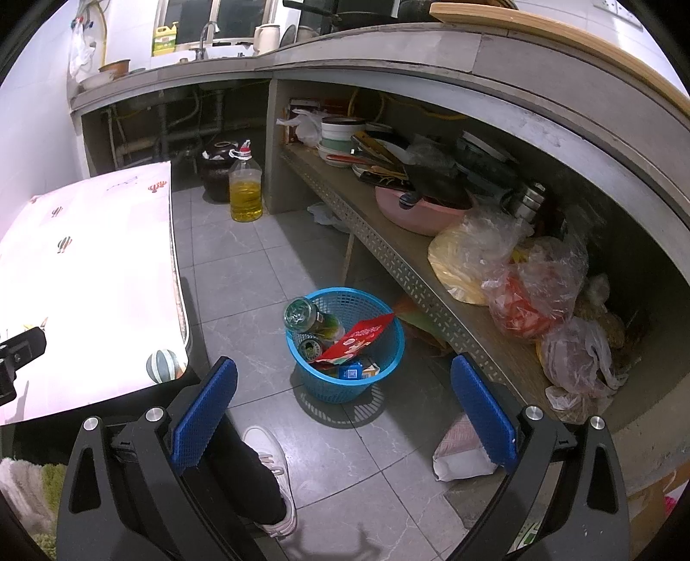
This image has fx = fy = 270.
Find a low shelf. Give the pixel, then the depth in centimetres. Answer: (388, 242), 54.5 cm
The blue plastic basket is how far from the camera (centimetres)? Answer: 46.4
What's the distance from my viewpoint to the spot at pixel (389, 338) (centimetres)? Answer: 59.5
